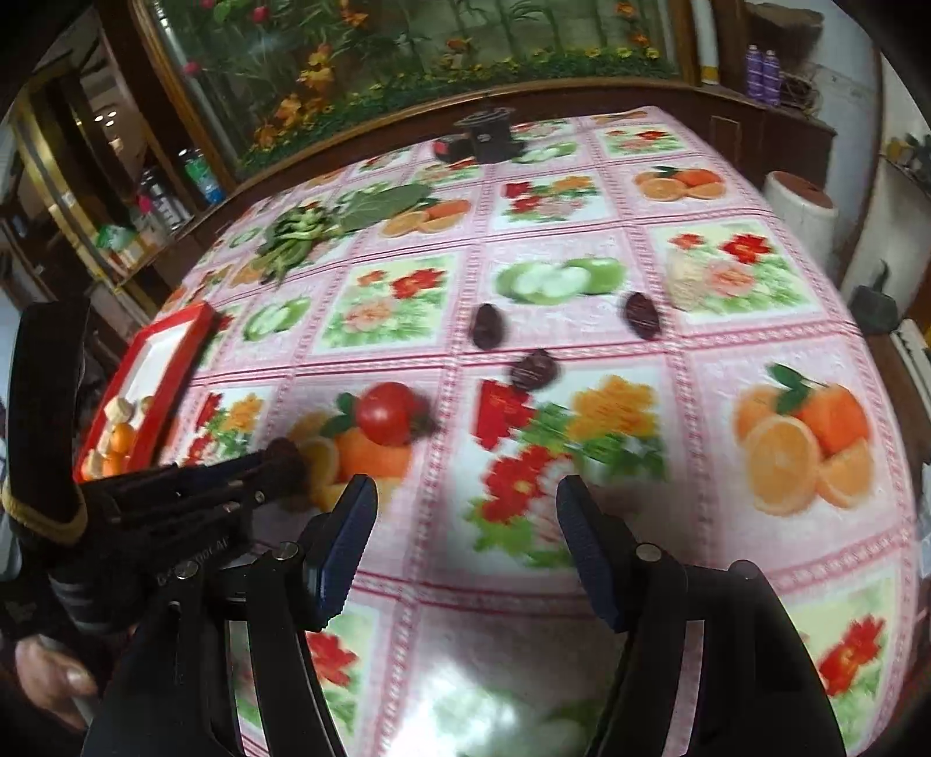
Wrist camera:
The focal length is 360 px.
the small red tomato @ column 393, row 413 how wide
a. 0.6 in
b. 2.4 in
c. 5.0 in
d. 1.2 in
d
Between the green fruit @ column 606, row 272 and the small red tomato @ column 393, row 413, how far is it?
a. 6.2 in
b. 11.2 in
a
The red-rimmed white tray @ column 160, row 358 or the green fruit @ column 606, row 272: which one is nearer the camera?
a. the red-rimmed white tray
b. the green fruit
b
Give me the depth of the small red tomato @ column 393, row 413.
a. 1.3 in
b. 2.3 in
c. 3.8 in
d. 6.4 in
d
